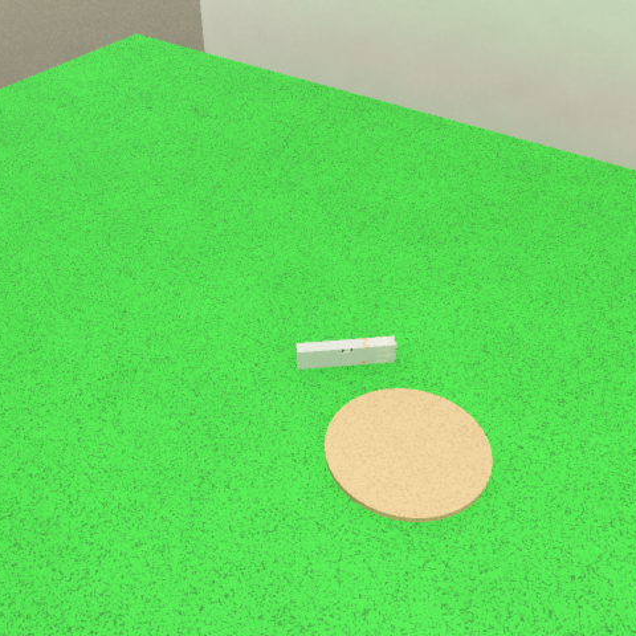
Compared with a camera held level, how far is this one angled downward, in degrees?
40
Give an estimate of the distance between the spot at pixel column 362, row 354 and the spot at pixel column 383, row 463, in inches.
3.4
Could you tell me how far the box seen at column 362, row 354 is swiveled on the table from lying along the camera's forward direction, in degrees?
82
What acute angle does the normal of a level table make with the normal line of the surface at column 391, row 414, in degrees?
0
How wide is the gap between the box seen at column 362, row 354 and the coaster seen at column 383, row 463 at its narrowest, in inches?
1.1
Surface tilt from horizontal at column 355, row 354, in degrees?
88
